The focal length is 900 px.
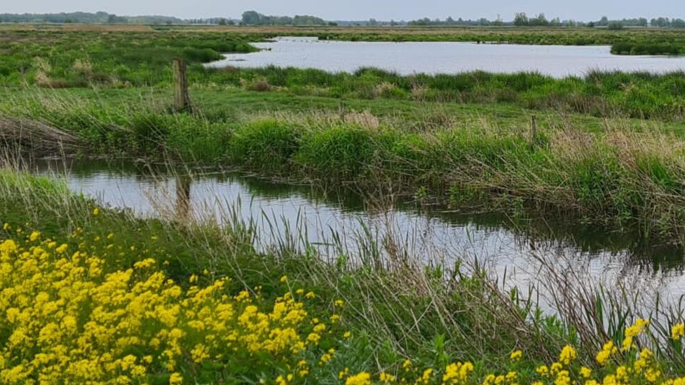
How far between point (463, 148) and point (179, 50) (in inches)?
1786

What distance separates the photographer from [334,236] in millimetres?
10380

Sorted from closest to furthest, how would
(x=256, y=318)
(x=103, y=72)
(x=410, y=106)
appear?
1. (x=256, y=318)
2. (x=410, y=106)
3. (x=103, y=72)

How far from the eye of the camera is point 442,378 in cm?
603

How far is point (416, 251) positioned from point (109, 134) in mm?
13301

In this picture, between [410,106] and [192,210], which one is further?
[410,106]

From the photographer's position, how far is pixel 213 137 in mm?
21239

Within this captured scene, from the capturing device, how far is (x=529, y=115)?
24.3m

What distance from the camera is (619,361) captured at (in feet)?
20.7

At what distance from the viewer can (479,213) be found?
15.8m

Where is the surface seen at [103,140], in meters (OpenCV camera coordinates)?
(-5.99, -1.32, 22.45)

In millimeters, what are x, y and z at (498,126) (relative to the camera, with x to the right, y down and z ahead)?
(3389, -1445, 19405)

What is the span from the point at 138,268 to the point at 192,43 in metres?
69.1

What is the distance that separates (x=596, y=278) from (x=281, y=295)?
5338 millimetres

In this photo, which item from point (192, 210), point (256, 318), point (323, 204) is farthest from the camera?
point (323, 204)

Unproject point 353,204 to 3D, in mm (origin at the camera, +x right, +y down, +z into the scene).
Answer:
(213, 226, 16911)

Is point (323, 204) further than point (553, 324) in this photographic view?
Yes

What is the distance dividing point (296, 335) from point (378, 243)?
6301mm

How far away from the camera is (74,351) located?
5.24 m

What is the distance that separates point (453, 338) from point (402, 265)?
1.53m

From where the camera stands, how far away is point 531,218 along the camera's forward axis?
15284 millimetres

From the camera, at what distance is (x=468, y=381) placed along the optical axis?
565 cm

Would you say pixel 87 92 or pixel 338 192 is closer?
pixel 338 192
